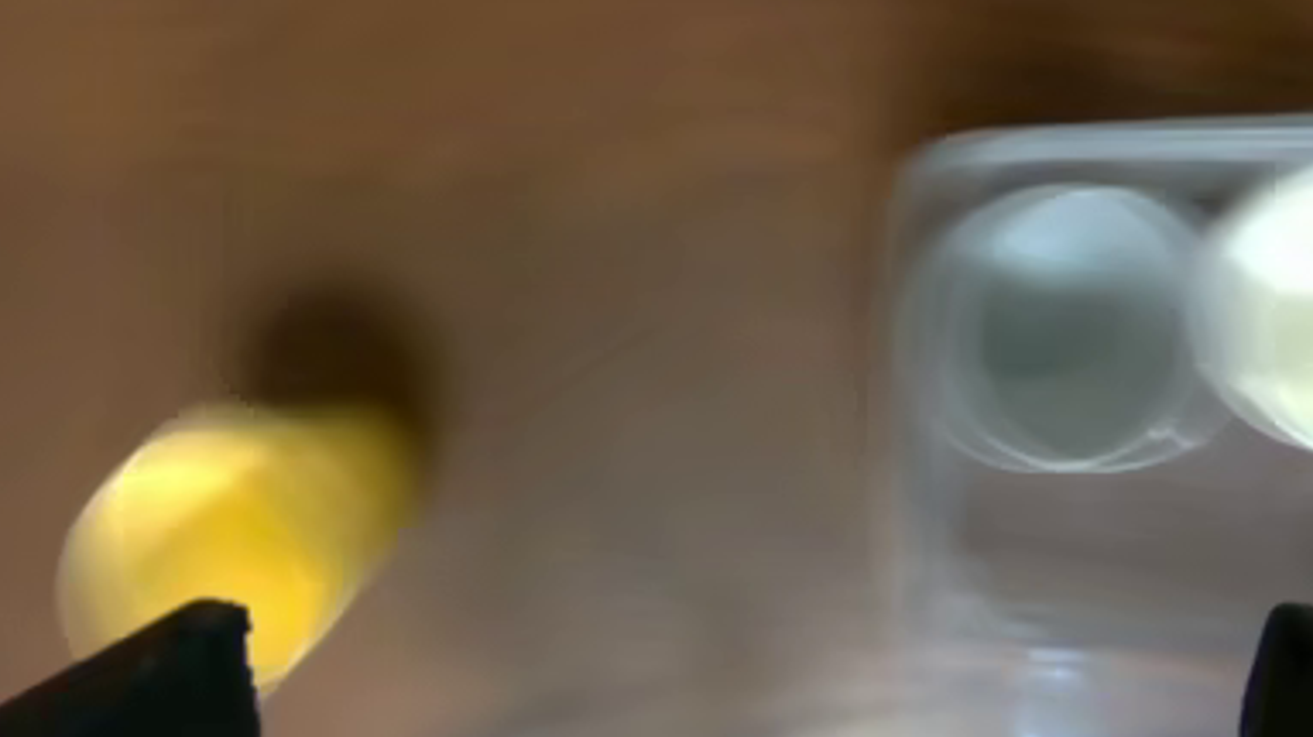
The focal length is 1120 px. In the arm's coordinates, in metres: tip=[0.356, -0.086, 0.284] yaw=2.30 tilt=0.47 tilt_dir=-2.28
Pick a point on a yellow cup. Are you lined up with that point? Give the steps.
Yellow cup: pixel (251, 512)
Where the gripper would land: (785, 375)
Offset right in the picture ≈ -0.152 m
Offset up in the picture ≈ -0.037 m
Picture right, in the arm's axes = (cos(yaw), sin(yaw)) = (cos(2.30), sin(2.30)) = (-0.666, 0.746)
Picture up, in the arm's axes = (-sin(yaw), cos(yaw)) = (-0.746, -0.666)
Move = offset right × picture right + offset up × picture up = -0.152 × (-0.666, 0.746) + (-0.037) × (-0.746, -0.666) = (0.129, -0.089) m
Target = tip + move = (0.356, -0.086) + (0.129, -0.089) = (0.485, -0.175) m
Length of the move = √(0.129² + (-0.089)²) = 0.157 m
Lined up (within 0.02 m)? 0.157 ≥ 0.02, so no
